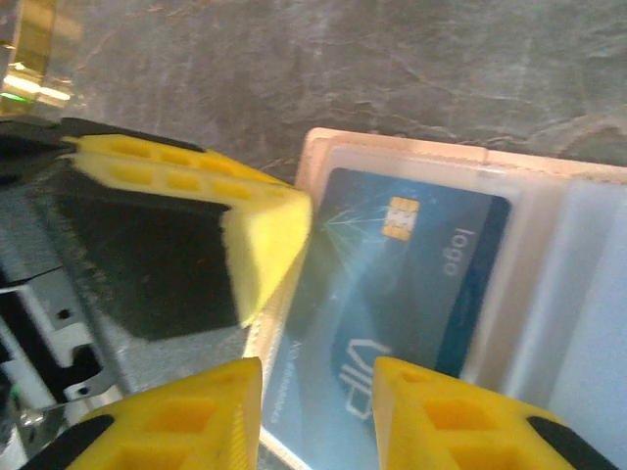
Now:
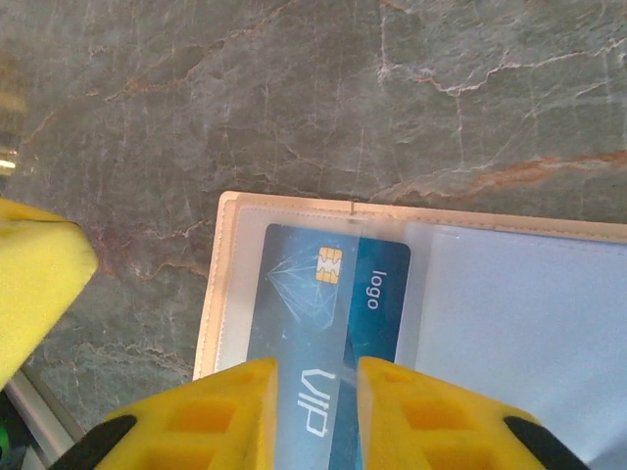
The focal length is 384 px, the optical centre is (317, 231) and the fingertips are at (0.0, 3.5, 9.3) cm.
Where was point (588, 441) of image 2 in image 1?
out of view
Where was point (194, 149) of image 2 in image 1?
[275, 71]
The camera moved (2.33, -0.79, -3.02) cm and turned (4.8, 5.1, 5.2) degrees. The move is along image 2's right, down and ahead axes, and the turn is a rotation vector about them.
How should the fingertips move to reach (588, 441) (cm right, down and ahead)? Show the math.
In image 1: out of view, so can't triangulate
Estimated depth ≈ 8.5 cm
Right of the camera = (x − centre x) × depth / focal length = (588 − 317) × 8.5 / 384 = 6.0 cm
Down from the camera = (y − centre y) × depth / focal length = (441 − 231) × 8.5 / 384 = 4.6 cm
Offset = (right, down, depth) − fingertips = (6.0, 4.6, 8.5) − (0.0, 3.5, 9.3) = (6.0, 1.1, -0.8) cm
Would closing now pinch that exact spot? no
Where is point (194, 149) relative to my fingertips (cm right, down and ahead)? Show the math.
In image 1: (275, 71)
Lens distortion: small
Without the rotation = (275, 71) rotated by (-4.8, -5.1, -5.2) degrees = (229, 111)
Shift in y = 111 − 149 = -38 px
Pixels from centre = 111 − 231 = -120 px
Depth = (focal length × move down − pixels from centre × move ahead) / shift = (384 × (-0.79) − (-120) × (-3.02)) / (-38) = (-303.36 − 362.4) / (-38) = -665.76 / (-38) = 17.5 cm
Right of the camera = (x − centre x) × depth / focal length = (194 − 317) × 17.5 / 384 = -5.6 cm
Down from the camera = (y − centre y) × depth / focal length = (149 − 231) × 17.5 / 384 = -3.7 cm
Offset = (right, down, depth) − fingertips = (-5.6, -3.7, 17.5) − (0.0, 3.5, 9.3) = (-5.6, -7.2, 8.2) cm
Would closing now pinch that exact spot? no
